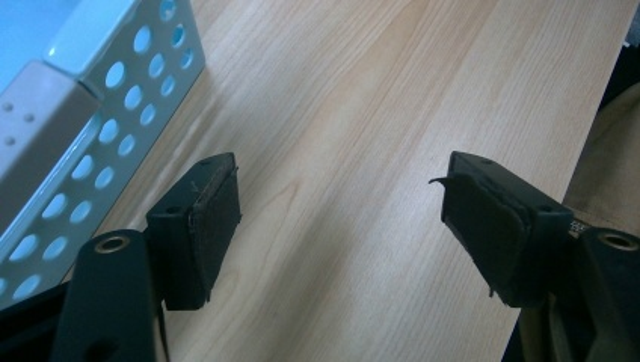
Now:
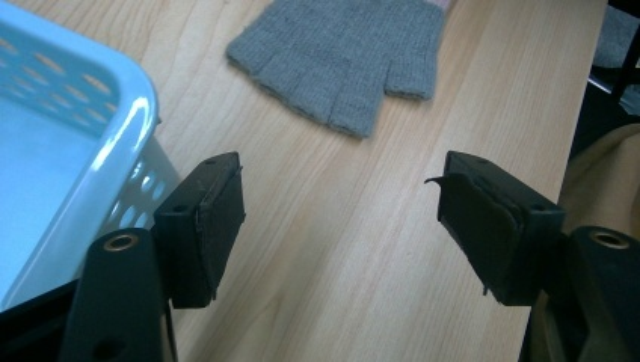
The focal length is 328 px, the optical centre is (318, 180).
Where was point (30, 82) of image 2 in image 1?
out of view
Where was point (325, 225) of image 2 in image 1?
[347, 121]
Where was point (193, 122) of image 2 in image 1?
[223, 15]
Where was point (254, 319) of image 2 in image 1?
[271, 199]
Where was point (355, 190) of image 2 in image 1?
[379, 92]
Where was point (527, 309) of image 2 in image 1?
hidden
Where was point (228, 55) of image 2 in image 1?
out of view
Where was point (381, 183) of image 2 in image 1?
[406, 87]
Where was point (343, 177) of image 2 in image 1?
[368, 78]
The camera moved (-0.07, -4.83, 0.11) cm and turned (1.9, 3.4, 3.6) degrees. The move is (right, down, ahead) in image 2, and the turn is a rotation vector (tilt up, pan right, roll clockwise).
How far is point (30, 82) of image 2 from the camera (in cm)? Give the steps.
In image 1: out of view, so can't triangulate
Estimated depth ~ 12.0 cm
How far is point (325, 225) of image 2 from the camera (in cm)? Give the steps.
In image 1: (347, 121)
Lens distortion: small
Corrected for the turn = (347, 121) rotated by (-1.9, -3.4, -3.6) degrees = (324, 131)
Disparity in y = 131 - 225 = -94 px
Pixels from centre = 131 - 180 = -49 px
Depth = (focal length * move down - pixels from centre * move ahead) / disparity = (328 * (-4.83) - (-49) * 0.11) / (-94) = (-1584.24 - (-5.39)) / (-94) = -1578.85 / (-94) = 16.8 cm
